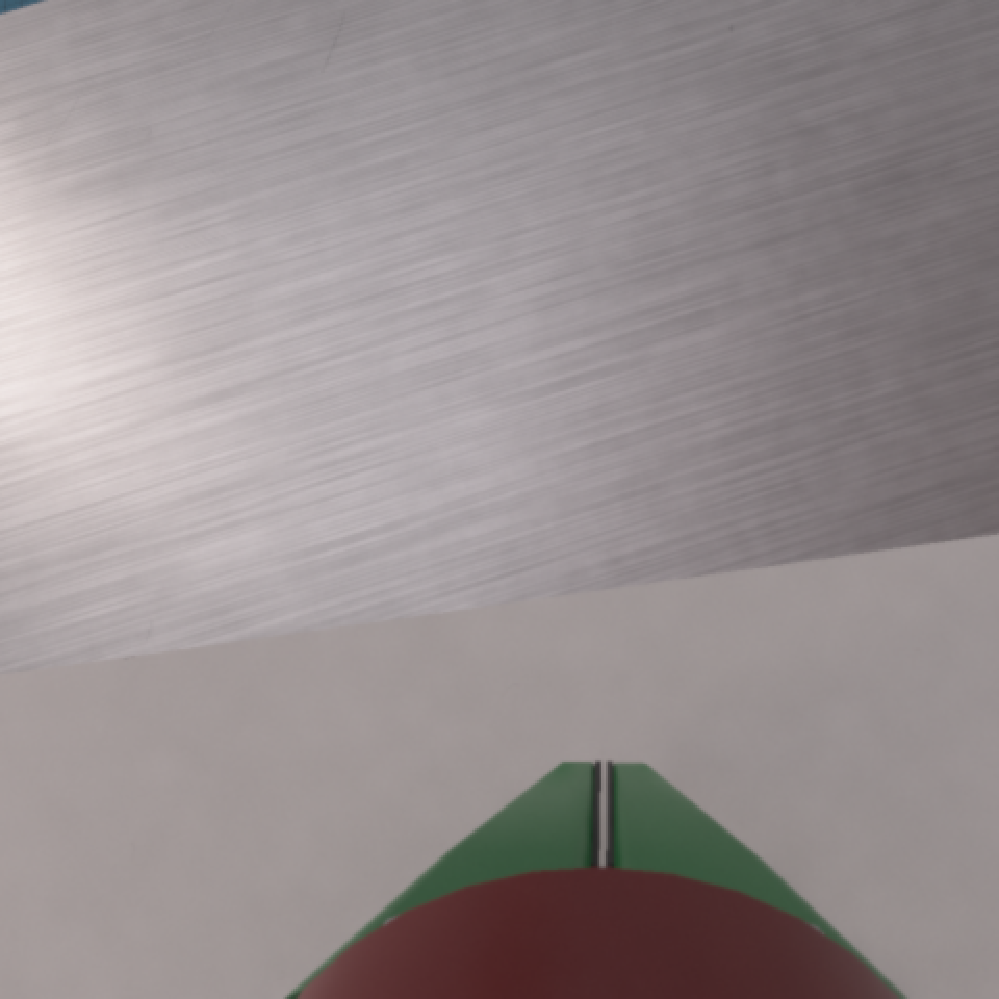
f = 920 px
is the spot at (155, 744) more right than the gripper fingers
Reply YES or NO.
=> NO.
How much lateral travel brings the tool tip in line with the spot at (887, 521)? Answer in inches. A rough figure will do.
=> right 2
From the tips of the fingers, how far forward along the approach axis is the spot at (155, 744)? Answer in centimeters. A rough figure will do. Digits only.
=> 2
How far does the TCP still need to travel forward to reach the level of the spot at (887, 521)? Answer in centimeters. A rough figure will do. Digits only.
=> 3
